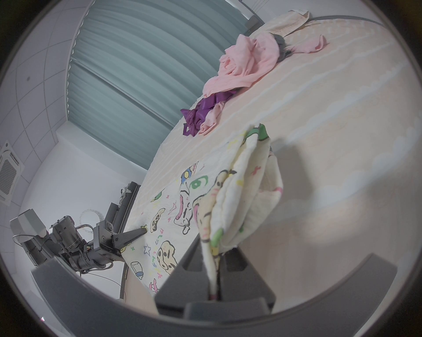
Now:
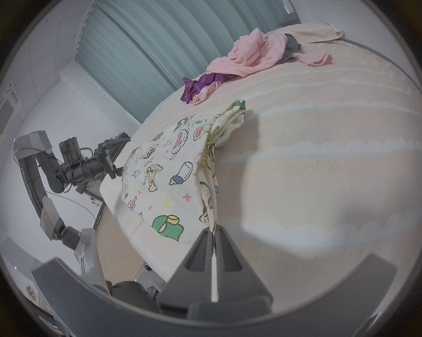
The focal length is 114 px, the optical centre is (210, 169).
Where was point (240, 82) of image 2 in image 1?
[250, 93]
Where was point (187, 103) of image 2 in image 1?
[193, 135]
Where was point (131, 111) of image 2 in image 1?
[134, 159]
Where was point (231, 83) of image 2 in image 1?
[238, 99]
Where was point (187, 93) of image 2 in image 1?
[190, 124]
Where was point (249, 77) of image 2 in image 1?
[256, 85]
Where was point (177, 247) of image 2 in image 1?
out of view
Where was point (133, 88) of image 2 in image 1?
[130, 137]
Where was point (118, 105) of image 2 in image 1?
[120, 157]
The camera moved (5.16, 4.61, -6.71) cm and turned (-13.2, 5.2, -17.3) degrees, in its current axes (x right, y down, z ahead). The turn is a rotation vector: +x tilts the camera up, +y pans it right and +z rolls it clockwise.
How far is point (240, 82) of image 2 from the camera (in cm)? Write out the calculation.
Same point in image 1: (250, 93)
Lens distortion: too large to triangulate
Depth by eye ≈ 27.6 cm
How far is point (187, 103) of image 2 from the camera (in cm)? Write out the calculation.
Same point in image 1: (193, 135)
Lens distortion: too large to triangulate
Depth by eye ≈ 42.6 cm
